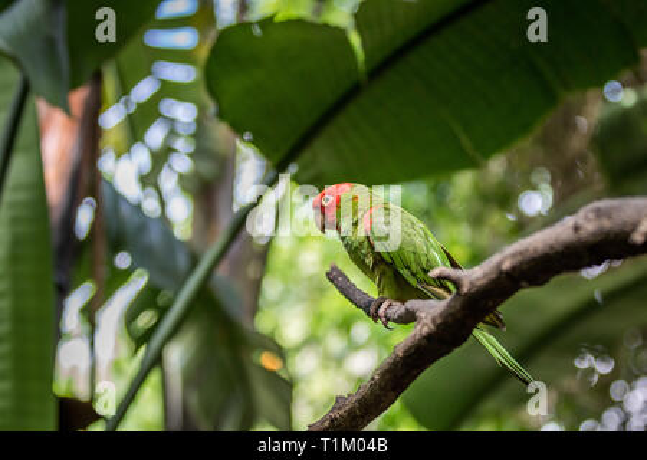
### Find the real distance, not the image one, between the spot at pixel 491,286 and the green parrot at 396,258.
roughly 14.3 centimeters

### Estimate depth: the green parrot.
100.3 centimeters from the camera.

### What distance is the spot at pixel 491,286 from the camera at?
That's 88.8 centimeters.

### Depth estimate for the spot at pixel 429,253, please.
It's 99.8 centimeters away.

### Tell me if the spot at pixel 387,232 is beyond 60 centimeters from the camera. Return a boolean.
True

### Please report the distance between the lens and the spot at pixel 459,308.
It's 89.8 centimeters away.

